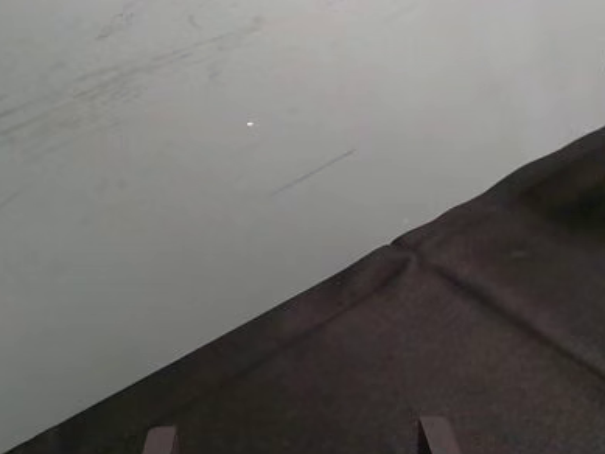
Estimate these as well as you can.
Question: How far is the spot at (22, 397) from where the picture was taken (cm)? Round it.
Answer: 69

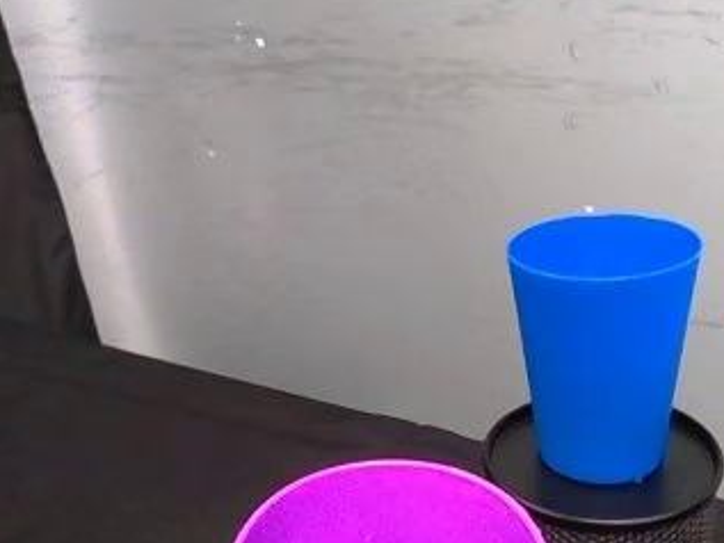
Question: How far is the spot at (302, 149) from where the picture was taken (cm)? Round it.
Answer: 88

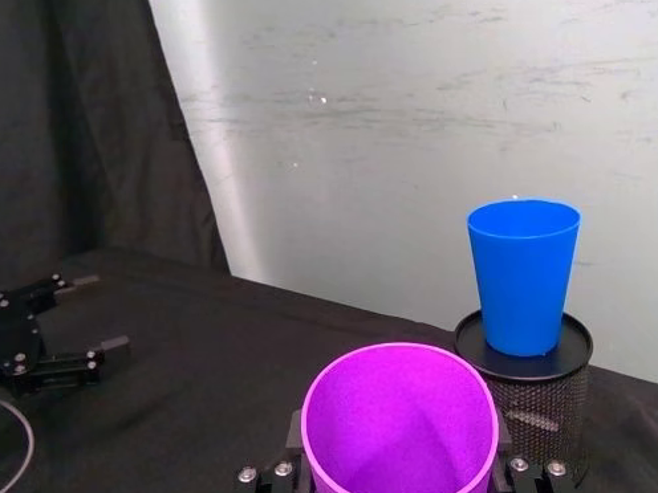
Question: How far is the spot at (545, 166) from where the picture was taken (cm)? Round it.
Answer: 68

